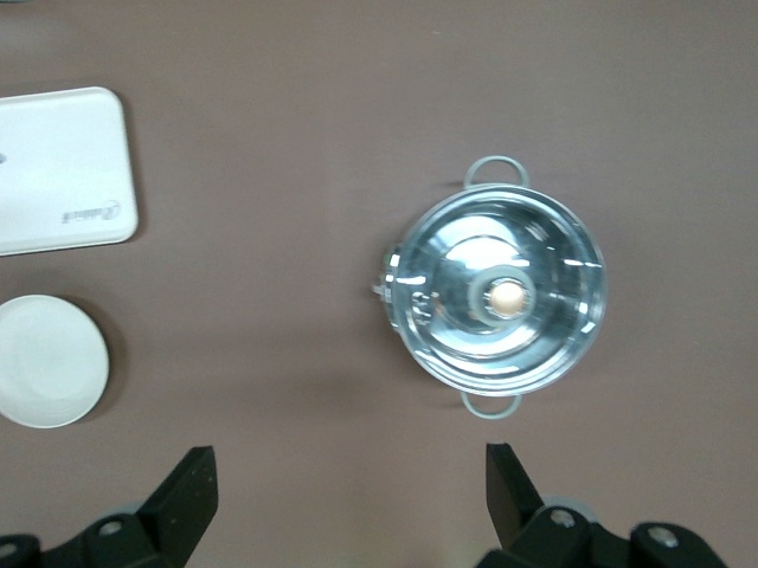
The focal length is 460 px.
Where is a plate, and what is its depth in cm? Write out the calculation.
Pixel: (53, 352)
Edge pixels: (54, 297), (54, 426)
Span in pixels = 426 - 297 = 129 px
True span ~ 19.4 cm
Distance from the camera = focal length * true span / span in pixels = 460 * 19.4 / 129 = 69.2 cm
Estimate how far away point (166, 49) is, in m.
0.638
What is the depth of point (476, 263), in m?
0.610
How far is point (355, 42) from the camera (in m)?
0.625
